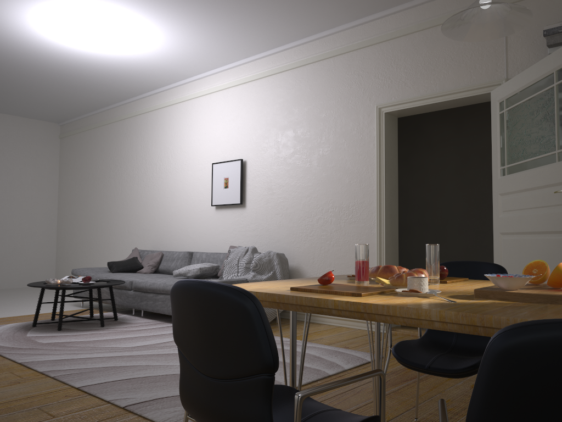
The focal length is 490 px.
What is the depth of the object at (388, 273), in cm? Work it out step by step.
Endpoints: (369, 270), (408, 270)
True size: about 14.3 cm
Apparent size = 408 - 369 = 39 px
Depth = focal length * true size / apparent size = 490 * 14.3 / 39 = 179.7 cm
